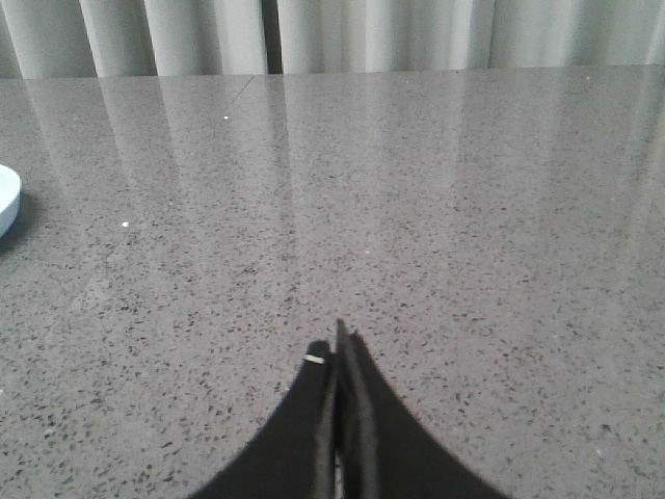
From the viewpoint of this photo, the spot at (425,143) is forty-five centimetres away.
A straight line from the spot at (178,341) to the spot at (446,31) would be sixty centimetres long.
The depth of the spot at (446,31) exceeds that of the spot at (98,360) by forty-six centimetres.
